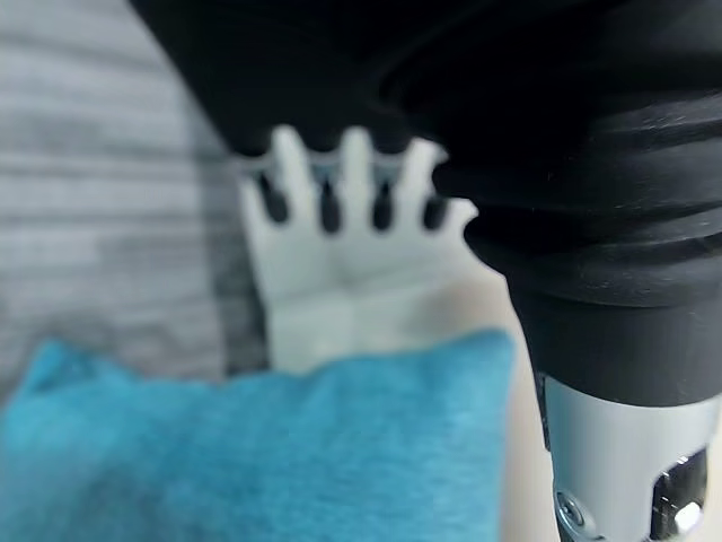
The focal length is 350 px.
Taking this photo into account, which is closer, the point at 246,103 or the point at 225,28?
the point at 225,28

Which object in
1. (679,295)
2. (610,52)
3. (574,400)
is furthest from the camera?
(574,400)

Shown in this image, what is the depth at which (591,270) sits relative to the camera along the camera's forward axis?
0.068 metres

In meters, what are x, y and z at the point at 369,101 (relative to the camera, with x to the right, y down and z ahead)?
(0.000, -0.042, 0.078)

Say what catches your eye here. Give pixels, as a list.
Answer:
- cushion (261, 453)

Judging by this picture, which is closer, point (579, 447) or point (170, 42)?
point (170, 42)

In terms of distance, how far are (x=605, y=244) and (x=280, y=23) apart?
0.069 metres

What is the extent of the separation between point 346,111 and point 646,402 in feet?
0.327

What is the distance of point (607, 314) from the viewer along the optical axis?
7.8cm

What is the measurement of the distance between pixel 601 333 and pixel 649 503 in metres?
0.060

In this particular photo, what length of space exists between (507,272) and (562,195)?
0.081ft

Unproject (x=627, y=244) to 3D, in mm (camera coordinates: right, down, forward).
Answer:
(48, -9, 66)

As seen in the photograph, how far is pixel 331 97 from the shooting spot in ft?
0.260

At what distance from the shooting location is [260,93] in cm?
8.0

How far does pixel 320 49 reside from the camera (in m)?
0.064

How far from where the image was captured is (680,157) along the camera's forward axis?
55 mm

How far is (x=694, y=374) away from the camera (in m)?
0.082

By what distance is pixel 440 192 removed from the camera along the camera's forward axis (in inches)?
3.23
